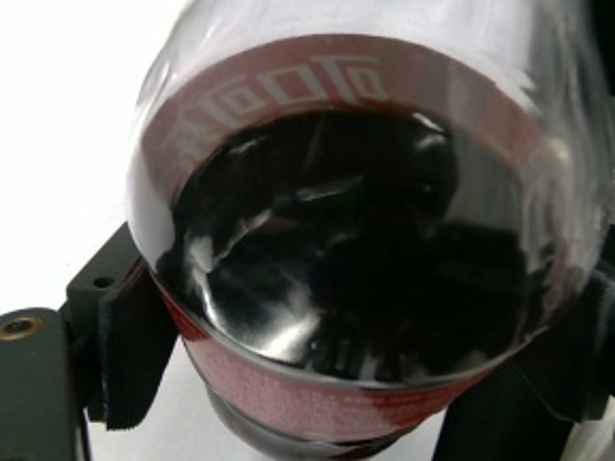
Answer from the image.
Measured in 3D, the distance from the spot at pixel <259, 287> to the spot at pixel <142, 50> is 26 cm.
The depth of the spot at pixel <259, 287> is 7 cm.
Measured in 3D, the distance from the spot at pixel <105, 92> to the spot at pixel <210, 314> is 23 cm.
Depth-wise, of the spot at pixel <105, 92> and the spot at pixel <415, 242>, the nearer is the spot at pixel <415, 242>.
The depth at the spot at pixel <223, 107> is 7 cm.
